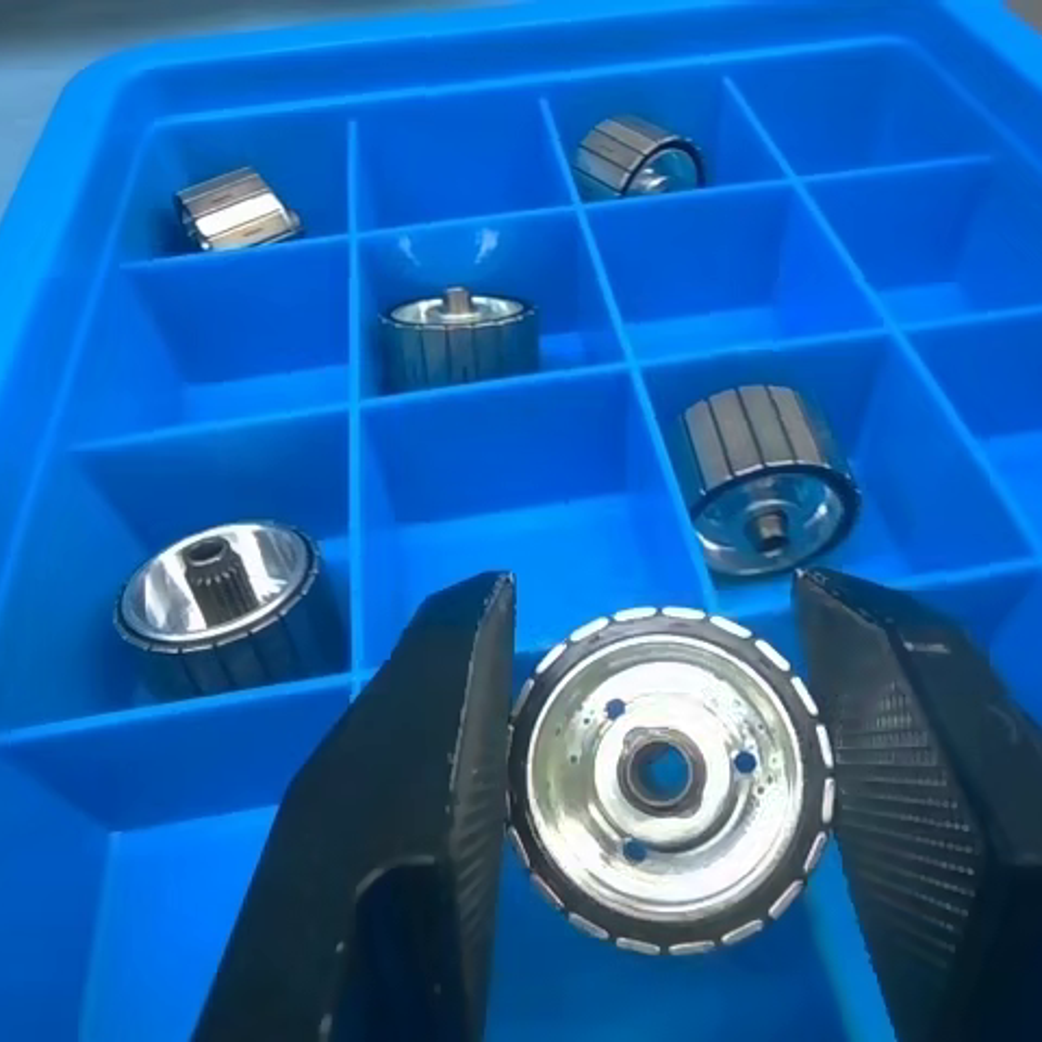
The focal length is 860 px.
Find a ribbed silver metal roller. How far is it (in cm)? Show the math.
Position in the image: (229, 608)
Edges: (119, 630), (328, 589)
Span in pixels = √((328 − 119)² + (630 − 589)²) = 213 px
True span ≈ 3.3 cm
Distance from the camera = focal length × true span / span in pixels = 860 × 3.3 / 213 = 13.3 cm
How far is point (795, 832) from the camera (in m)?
0.09
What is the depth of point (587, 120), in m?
0.22
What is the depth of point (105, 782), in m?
0.12
